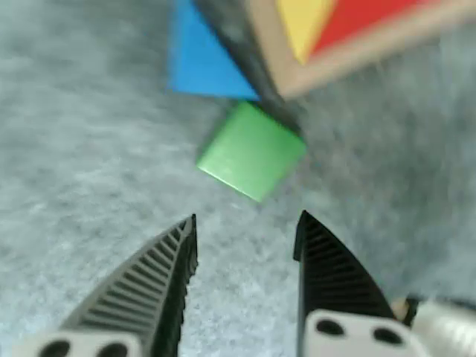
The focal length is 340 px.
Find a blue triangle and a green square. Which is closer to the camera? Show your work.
Blue triangle: at (204, 70), depth ≈ 13.2 cm
Green square: at (253, 150), depth ≈ 15.6 cm
Depths: 13.2 < 15.6
Closer to the camera: blue triangle
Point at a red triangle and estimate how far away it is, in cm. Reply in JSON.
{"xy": [354, 15], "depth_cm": 12.6}
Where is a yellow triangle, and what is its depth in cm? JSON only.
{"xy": [305, 16], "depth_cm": 12.6}
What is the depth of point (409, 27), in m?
0.131
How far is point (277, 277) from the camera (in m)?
0.195
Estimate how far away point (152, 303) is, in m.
0.085
